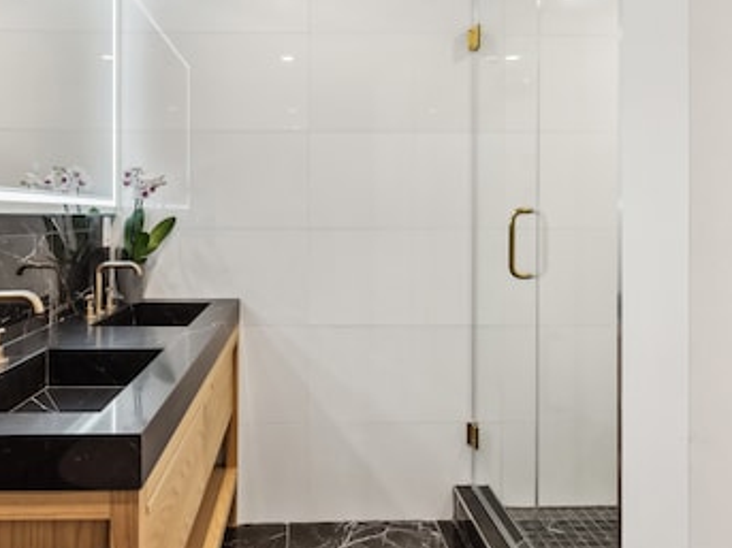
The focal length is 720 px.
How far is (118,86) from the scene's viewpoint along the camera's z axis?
9.13 feet

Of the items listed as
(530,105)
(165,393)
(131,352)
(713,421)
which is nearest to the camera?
(713,421)

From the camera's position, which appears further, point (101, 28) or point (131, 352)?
point (101, 28)

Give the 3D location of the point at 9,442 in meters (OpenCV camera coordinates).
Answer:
(-0.57, 0.27, 1.11)

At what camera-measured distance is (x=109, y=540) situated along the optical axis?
1152mm

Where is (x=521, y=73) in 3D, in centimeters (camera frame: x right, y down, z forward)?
(50, -65, 239)

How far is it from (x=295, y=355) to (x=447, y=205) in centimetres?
87

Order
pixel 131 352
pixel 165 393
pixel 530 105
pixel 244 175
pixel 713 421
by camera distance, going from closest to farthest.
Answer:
1. pixel 713 421
2. pixel 165 393
3. pixel 131 352
4. pixel 530 105
5. pixel 244 175

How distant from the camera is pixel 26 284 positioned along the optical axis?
2.02 m

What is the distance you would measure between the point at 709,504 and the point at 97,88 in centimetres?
228

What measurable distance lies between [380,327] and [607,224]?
1.28 meters

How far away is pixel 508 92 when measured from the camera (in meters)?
2.52

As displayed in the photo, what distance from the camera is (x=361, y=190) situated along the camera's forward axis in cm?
293

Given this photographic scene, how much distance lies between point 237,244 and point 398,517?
1.30m

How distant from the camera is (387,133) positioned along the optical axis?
2.93m

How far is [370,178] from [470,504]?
1.35m

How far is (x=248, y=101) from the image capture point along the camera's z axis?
9.42 feet

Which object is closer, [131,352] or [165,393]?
[165,393]

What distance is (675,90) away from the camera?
1168mm

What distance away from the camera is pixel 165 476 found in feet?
4.46

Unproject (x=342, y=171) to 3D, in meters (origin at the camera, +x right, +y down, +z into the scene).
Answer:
(-0.10, -0.42, 2.92)

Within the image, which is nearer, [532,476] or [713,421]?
[713,421]

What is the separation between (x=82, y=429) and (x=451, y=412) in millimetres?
2062
